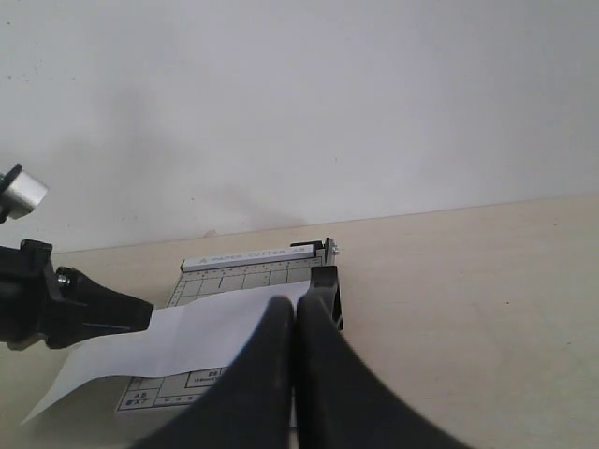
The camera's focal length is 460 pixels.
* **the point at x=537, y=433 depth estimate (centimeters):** 35
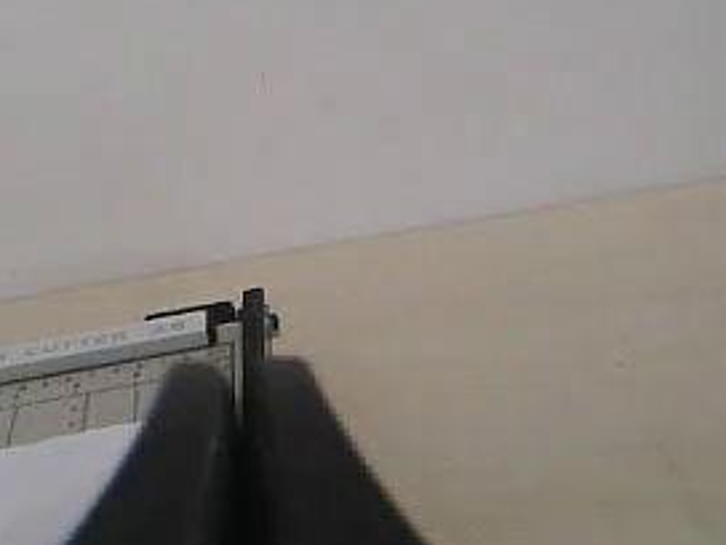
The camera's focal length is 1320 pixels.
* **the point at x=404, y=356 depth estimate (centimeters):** 61
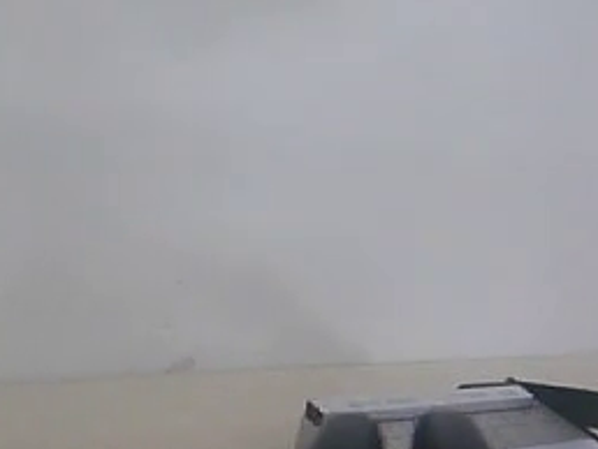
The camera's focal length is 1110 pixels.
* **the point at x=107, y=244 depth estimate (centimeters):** 72
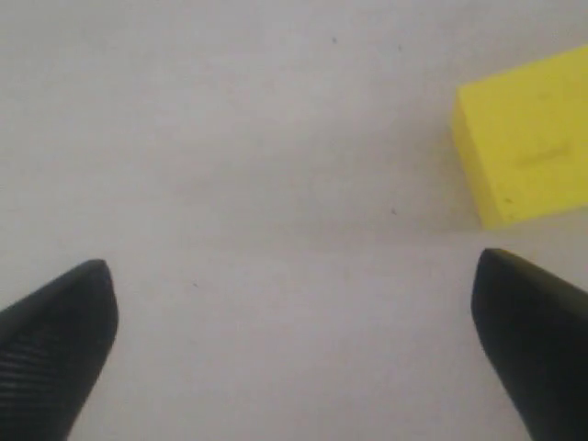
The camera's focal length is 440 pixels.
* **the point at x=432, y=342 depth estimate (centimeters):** 23
